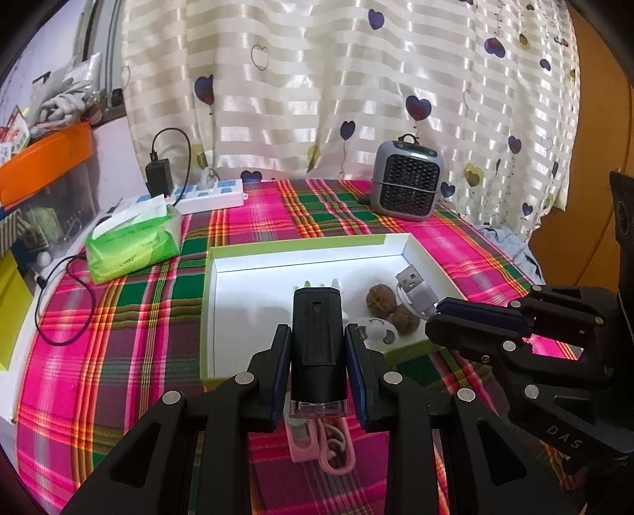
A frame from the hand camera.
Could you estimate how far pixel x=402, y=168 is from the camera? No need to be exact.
Approx. 35 centimetres.
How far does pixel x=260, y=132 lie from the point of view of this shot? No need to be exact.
Approx. 41 centimetres.
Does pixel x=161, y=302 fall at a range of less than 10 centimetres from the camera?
No.
